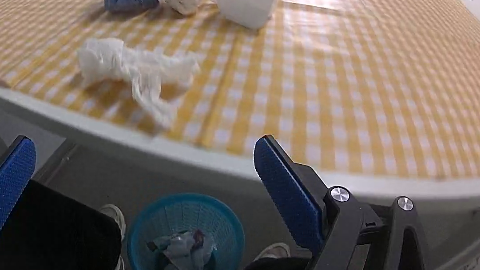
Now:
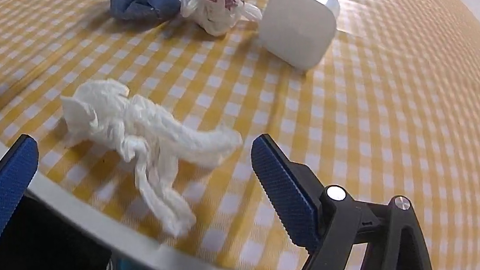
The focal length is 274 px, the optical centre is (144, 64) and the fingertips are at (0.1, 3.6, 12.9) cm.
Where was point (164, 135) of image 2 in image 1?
[150, 61]
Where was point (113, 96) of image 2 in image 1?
[113, 44]
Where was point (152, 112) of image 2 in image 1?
[140, 52]
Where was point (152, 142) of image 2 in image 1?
[142, 72]
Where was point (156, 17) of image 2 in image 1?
[140, 5]
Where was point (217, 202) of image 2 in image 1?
[192, 108]
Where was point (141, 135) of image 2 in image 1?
[134, 64]
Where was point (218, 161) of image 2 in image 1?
[189, 81]
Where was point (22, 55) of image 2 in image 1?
[38, 42]
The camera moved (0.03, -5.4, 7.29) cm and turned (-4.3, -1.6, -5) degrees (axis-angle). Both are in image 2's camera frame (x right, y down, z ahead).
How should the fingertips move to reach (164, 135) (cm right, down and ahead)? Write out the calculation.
In image 1: (150, 61)
Lens distortion: small
With the camera's turn undone = (150, 61) rotated by (4.3, 1.6, 5) degrees = (159, 41)
Shift in y = 41 - 135 = -94 px
Pixels from centre = 41 - 64 = -23 px
Depth = (focal length * move down - pixels from centre * move ahead) / shift = (274 * (-5.4) - (-23) * 7.29) / (-94) = (-1479.6 - (-167.67)) / (-94) = -1311.93 / (-94) = 14.0 cm
Right of the camera = (x - centre x) * depth / focal length = (164 - 144) * 14.0 / 274 = 1.0 cm
Down from the camera = (y - centre y) * depth / focal length = (135 - 64) * 14.0 / 274 = 3.6 cm
From the fingertips = (right, down, depth) - fingertips = (1.0, 3.6, 14.0) - (0.1, 3.6, 12.9) = (0.9, 0.0, 1.1) cm
Between the fingers? maybe
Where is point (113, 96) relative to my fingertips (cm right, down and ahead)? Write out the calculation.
In image 1: (113, 44)
Lens distortion: small
With the camera's turn undone = (113, 44) rotated by (4.3, 1.6, 5) degrees = (123, 21)
Shift in y = 21 - 96 = -75 px
Pixels from centre = 21 - 64 = -43 px
Depth = (focal length * move down - pixels from centre * move ahead) / shift = (274 * (-5.4) - (-43) * 7.29) / (-75) = (-1479.6 - (-313.47)) / (-75) = -1166.13 / (-75) = 15.5 cm
Right of the camera = (x - centre x) * depth / focal length = (113 - 144) * 15.5 / 274 = -1.8 cm
Down from the camera = (y - centre y) * depth / focal length = (96 - 64) * 15.5 / 274 = 1.8 cm
From the fingertips = (right, down, depth) - fingertips = (-1.8, 1.8, 15.5) - (0.1, 3.6, 12.9) = (-1.9, -1.8, 2.6) cm
Between the fingers? no
